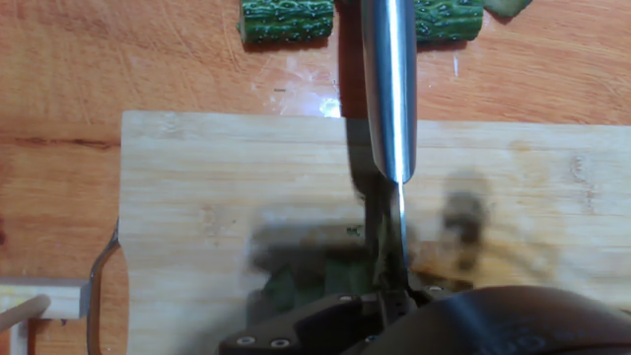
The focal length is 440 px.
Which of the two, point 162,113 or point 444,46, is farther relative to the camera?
point 444,46

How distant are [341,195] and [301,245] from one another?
38 mm

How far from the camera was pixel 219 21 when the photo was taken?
283 mm

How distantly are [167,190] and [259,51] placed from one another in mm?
104

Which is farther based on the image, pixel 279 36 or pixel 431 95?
pixel 431 95

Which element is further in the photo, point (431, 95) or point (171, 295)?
point (431, 95)

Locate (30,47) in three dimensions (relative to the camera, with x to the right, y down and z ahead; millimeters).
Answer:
(-182, -82, 279)

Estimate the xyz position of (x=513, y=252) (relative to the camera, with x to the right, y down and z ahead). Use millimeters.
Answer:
(116, 44, 271)

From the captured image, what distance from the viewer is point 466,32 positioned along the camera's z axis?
261mm

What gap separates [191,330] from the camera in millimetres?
264

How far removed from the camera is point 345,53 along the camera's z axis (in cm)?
28.4

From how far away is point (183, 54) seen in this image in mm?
282

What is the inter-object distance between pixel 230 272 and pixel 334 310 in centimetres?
14.9

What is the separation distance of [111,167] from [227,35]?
0.360 ft

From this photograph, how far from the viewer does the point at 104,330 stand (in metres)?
0.278

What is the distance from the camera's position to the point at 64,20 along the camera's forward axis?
0.917 feet

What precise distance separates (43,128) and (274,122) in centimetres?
14.6

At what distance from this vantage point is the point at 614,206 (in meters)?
0.274

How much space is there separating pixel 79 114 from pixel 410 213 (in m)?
0.214

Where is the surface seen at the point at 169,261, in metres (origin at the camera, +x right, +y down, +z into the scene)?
(-0.090, 0.049, 0.264)

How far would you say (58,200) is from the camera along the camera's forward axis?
10.99 inches
